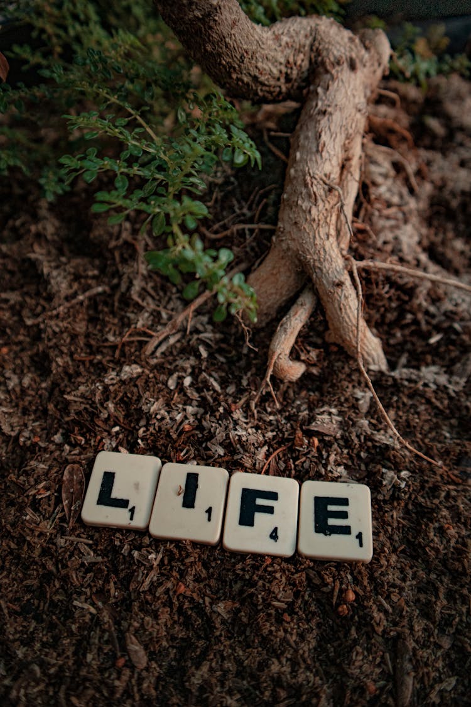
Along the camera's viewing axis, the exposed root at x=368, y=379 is 18.8 cm out.
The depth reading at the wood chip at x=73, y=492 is 18.2 cm.
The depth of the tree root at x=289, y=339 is 19.7 cm.
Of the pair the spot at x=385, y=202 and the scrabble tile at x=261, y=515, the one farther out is the spot at x=385, y=202.
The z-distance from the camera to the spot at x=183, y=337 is 20.7 cm.
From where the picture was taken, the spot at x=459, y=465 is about 19.0 cm away.
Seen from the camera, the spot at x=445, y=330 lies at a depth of 21.8 cm.
